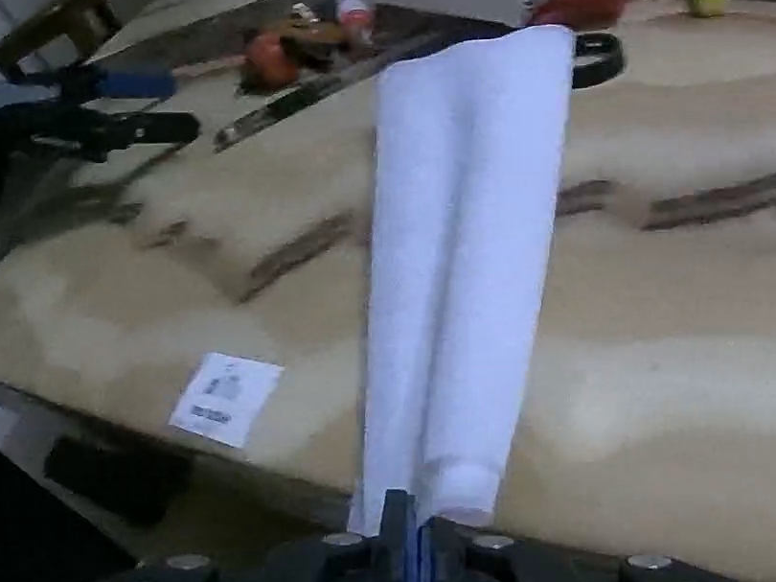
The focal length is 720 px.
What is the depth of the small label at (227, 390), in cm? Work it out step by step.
True size ≈ 3.4 cm
Opposite edges: (203, 437), (245, 358)
Size in pixels = √((245 - 203)² + (437 - 358)²) = 89 px
Distance from the camera = focal length × true size / size in pixels = 720 × 3.4 / 89 = 27.5 cm
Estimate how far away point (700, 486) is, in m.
0.16
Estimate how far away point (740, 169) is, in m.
0.22
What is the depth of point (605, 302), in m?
0.21
